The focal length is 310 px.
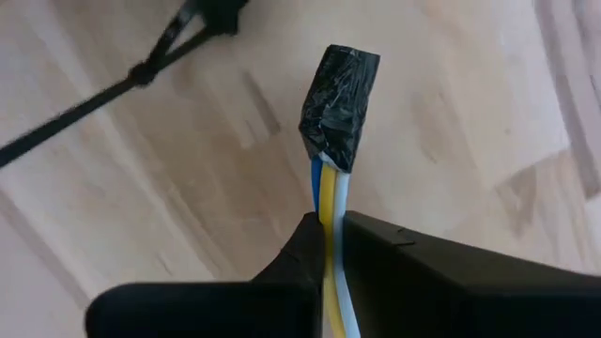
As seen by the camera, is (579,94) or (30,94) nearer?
(30,94)

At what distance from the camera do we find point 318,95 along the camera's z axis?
0.289 ft

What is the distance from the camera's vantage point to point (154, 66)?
11.2cm

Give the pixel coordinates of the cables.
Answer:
(331,203)

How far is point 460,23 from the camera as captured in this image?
12.2 centimetres

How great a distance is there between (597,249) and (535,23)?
0.385 feet

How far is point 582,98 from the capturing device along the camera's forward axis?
0.441 feet

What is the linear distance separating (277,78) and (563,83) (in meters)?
0.126

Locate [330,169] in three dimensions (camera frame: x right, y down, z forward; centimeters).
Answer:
(0.9, -0.1, 9.2)

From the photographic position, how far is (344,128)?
8.7 centimetres

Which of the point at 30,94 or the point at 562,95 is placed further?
the point at 562,95

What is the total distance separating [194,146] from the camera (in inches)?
4.72

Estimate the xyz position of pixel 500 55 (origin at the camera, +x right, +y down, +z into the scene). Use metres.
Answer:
(0.084, -0.049, 0.126)

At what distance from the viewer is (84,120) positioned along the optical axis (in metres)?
0.113

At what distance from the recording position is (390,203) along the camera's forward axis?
134 mm

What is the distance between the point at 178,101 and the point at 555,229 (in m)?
0.183
